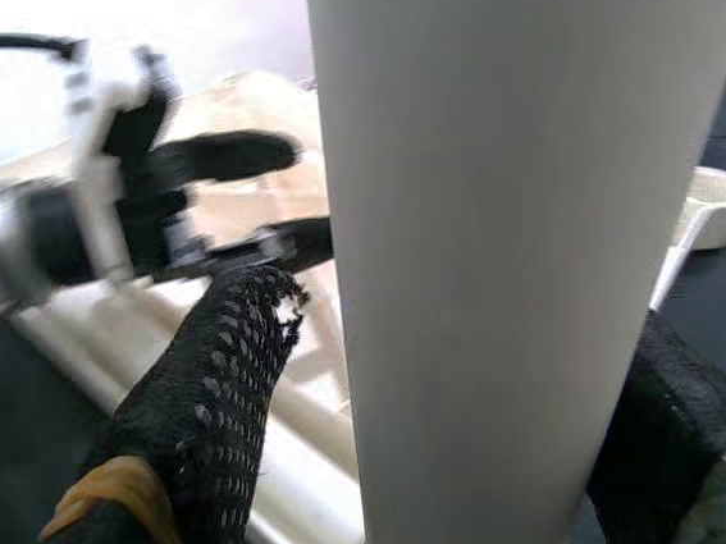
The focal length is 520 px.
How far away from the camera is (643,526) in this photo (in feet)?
0.203

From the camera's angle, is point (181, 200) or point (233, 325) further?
point (181, 200)

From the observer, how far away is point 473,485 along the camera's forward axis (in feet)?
0.203

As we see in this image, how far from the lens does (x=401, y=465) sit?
0.066 m

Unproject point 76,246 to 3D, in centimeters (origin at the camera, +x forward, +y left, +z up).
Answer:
(21.6, 12.0, 1.1)

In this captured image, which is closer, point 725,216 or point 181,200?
point 181,200

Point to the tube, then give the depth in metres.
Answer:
(512,293), 0.052 metres

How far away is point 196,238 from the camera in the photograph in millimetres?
234

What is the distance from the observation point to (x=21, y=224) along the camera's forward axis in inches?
8.16

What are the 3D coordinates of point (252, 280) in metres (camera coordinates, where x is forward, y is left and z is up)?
(0.089, 0.019, -0.002)

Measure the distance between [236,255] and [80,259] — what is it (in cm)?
6.6

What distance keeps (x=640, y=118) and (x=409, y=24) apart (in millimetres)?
21

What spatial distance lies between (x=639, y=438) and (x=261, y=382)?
0.050 m

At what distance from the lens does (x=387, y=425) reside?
6.4 cm

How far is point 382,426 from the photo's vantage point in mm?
65

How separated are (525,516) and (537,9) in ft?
0.184

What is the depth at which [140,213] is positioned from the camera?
214 millimetres
